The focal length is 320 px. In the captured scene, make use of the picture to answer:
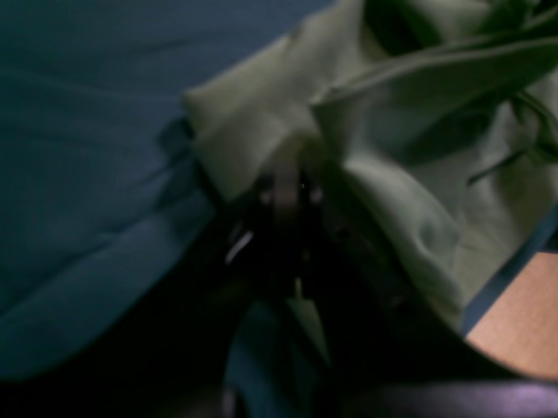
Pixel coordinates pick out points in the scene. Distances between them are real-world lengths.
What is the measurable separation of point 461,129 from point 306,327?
0.444ft

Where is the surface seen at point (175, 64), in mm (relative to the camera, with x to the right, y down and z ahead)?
(-45, -64, 140)

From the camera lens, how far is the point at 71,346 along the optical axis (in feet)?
0.405

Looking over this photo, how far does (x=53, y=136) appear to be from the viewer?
4.92 inches

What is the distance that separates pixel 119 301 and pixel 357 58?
156 mm

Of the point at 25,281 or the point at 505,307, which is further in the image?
the point at 505,307

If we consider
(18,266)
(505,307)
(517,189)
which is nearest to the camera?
(18,266)

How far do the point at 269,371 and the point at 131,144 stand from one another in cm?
11.8

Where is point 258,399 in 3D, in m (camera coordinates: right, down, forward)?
(-0.009, 0.088, 0.144)

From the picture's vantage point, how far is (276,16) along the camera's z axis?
6.11 inches

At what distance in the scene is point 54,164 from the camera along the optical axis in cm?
12.5

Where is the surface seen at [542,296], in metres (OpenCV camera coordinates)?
(1.107, 0.370, 1.284)

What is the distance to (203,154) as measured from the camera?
133 mm

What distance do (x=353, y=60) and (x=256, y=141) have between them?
0.220 feet

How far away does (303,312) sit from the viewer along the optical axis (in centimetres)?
14.5

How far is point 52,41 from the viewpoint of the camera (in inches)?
4.98

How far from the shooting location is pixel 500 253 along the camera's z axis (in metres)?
0.182

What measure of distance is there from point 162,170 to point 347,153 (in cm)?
7.8

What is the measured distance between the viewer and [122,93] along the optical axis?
0.436 ft

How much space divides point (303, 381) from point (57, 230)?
0.414 feet

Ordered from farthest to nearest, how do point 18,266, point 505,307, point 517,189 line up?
point 505,307
point 517,189
point 18,266

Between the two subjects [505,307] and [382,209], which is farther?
[505,307]
